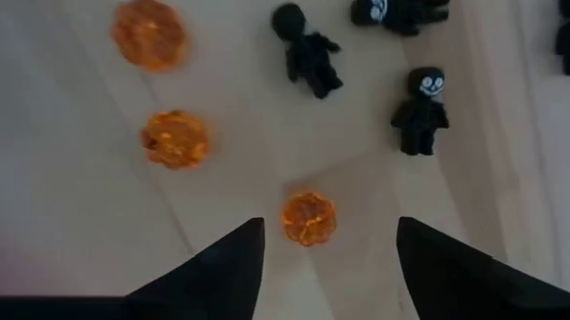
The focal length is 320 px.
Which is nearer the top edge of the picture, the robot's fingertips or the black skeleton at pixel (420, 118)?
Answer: the black skeleton at pixel (420, 118)
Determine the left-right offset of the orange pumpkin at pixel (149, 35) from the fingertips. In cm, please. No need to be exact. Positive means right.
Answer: -6
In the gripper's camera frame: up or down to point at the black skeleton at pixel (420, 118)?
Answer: up
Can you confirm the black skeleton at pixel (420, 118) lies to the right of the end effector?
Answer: yes
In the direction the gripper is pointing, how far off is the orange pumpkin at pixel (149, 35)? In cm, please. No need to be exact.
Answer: 2
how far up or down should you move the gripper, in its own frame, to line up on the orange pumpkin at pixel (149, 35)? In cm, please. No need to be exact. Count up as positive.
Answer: 6
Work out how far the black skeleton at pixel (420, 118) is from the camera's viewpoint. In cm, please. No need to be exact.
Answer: 13
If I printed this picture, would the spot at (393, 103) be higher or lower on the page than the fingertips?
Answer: higher
